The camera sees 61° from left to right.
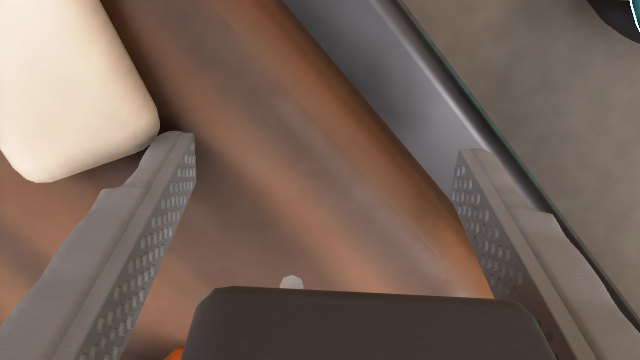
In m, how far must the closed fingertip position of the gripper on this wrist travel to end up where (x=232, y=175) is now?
0.029

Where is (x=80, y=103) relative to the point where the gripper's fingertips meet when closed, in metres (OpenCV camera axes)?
(-0.063, -0.015, -0.028)

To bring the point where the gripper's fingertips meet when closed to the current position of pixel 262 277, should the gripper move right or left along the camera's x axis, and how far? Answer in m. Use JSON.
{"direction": "left", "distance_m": 0.021}

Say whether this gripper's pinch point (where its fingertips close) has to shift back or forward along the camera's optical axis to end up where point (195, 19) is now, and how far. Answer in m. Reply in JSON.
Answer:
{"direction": "back", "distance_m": 0.021}

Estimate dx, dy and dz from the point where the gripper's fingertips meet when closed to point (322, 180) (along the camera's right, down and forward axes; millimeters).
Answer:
(-1, 5, 0)

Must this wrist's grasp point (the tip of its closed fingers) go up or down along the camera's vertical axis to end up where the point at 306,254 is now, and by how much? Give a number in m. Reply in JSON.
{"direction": "down", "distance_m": 0.029}

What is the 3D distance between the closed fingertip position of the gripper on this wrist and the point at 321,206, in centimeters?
1.4

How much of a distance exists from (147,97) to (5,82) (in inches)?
1.35

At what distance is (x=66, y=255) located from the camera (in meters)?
0.105

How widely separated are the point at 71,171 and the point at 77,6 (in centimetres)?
4.6

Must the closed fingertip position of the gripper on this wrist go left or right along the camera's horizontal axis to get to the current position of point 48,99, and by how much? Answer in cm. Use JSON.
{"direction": "left", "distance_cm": 7.1}

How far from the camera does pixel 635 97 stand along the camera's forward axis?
3.272 ft

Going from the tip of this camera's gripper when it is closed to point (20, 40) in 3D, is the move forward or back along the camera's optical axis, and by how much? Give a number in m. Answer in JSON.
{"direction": "back", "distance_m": 0.035}

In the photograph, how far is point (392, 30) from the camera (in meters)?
0.196

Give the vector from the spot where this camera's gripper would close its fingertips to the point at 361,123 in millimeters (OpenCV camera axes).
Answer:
(11, -13, 6)

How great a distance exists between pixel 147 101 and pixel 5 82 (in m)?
0.034

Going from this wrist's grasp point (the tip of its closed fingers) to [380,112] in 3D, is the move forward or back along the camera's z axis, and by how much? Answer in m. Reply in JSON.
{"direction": "forward", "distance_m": 0.042}

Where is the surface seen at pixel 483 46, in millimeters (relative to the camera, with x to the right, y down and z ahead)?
(287, -235, 962)

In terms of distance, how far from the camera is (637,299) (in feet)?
3.969

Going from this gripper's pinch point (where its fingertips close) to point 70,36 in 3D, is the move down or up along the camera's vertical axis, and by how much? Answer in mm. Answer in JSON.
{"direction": "up", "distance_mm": 30}
